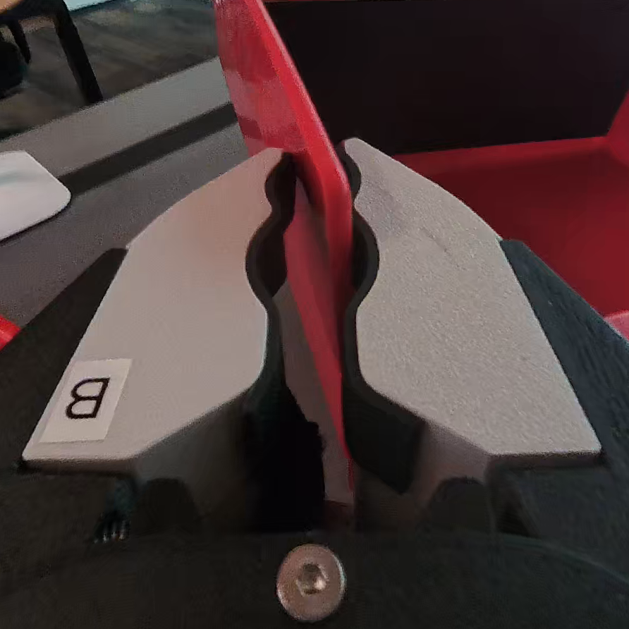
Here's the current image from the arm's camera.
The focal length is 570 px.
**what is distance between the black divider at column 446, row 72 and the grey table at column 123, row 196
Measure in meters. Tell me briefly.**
That's roughly 0.291 m.

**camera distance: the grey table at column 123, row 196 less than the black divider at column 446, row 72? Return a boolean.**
False

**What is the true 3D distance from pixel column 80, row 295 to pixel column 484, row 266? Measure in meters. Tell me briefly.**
0.067 m

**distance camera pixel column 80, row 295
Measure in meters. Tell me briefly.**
Approximately 0.093 m.

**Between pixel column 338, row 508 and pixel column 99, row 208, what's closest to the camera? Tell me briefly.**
Pixel column 338, row 508 is nearer the lens.

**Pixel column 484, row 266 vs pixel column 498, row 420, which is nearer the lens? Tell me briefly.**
Pixel column 498, row 420 is closer.

